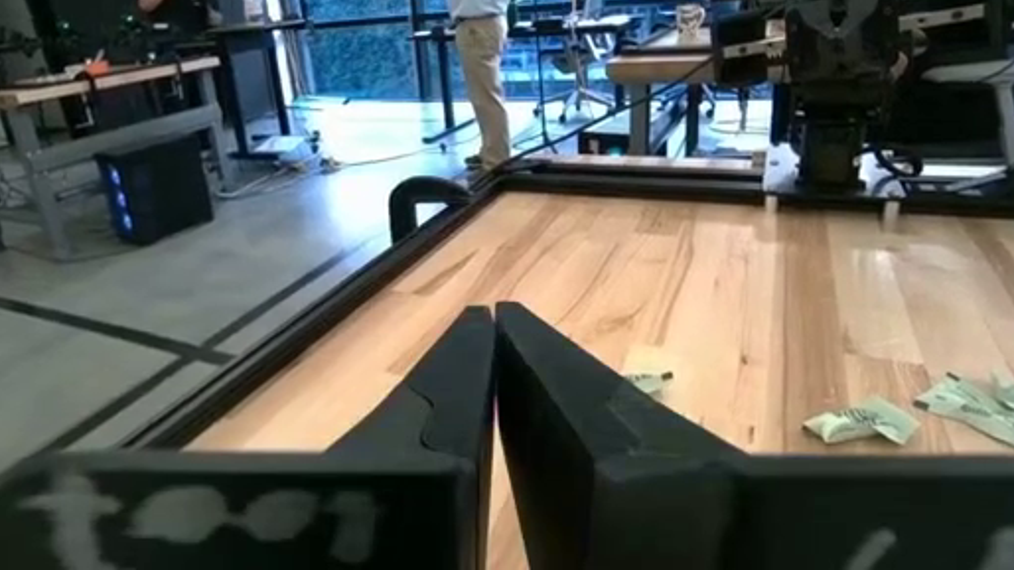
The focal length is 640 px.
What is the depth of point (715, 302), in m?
0.503
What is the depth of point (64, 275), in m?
3.164
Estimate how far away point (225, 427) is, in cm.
40.4
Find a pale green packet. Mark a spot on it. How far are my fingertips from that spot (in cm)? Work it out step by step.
Where the fingertips would meet: pixel (500, 334), depth ≈ 11.0 cm
Pale green packet: pixel (872, 419), depth ≈ 35.5 cm
Forward = object depth - fingertip depth = 35.5 - 11.0 = 24.5 cm
Right of the fingertips ≈ 23.3 cm
Down from the fingertips ≈ 9.1 cm
Total distance = √(forward² + right² + down²) = √(24.5² + 23.3² + 9.1²) = 35.0 cm
